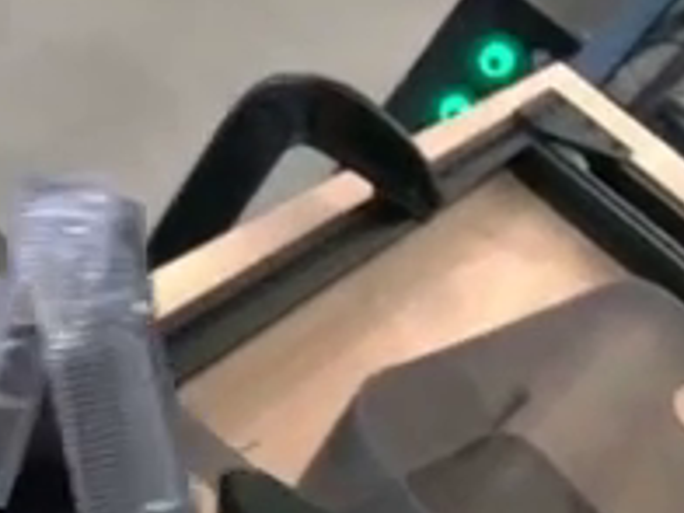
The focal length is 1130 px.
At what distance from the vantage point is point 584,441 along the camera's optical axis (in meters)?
0.490

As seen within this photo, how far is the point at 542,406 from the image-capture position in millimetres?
488

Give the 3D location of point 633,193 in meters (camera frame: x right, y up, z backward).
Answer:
(0.157, 0.034, -0.697)

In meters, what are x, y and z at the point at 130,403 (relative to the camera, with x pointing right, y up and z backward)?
(-0.016, -0.011, -0.086)

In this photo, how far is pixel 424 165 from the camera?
21.07 inches

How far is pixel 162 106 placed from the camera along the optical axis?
7.722ft

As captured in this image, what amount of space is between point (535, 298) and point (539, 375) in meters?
0.108

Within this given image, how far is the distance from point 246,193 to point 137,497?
475 mm

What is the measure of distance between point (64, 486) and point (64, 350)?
1.2 cm

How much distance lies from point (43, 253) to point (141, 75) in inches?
93.61

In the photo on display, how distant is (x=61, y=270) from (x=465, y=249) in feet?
1.613

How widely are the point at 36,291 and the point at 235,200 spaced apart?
0.468 m

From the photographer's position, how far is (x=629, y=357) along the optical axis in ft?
1.535

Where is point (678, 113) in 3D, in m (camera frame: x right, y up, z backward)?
(0.722, 0.313, -2.796)

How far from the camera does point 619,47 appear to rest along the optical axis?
1714 millimetres

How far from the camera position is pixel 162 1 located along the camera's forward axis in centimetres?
268.0

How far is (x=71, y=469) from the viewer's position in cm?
8.3

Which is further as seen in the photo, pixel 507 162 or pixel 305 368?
pixel 507 162

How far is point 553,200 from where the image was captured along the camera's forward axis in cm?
66.1
